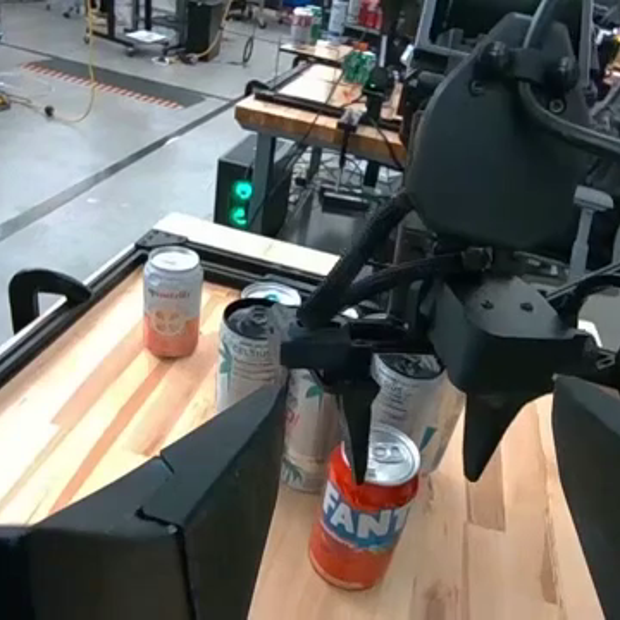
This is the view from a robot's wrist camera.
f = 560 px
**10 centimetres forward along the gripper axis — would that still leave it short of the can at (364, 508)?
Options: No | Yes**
Yes

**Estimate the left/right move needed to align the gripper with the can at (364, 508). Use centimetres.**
0.5 centimetres to the left

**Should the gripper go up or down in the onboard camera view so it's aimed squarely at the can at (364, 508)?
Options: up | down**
down

